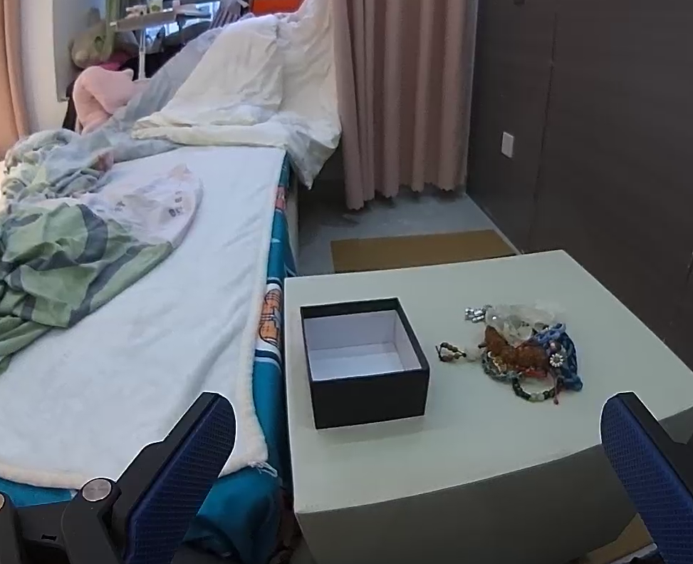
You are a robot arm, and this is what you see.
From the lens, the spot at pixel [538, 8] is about 117.3 centimetres away.
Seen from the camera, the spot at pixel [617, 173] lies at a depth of 93.8 centimetres.
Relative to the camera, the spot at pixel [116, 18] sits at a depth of 176.5 centimetres.
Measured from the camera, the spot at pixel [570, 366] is 41.6 centimetres away.
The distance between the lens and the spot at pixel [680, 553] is 5.3 centimetres.
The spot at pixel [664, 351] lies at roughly 41.6 centimetres from the camera.
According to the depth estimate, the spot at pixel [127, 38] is 187.1 centimetres from the camera.
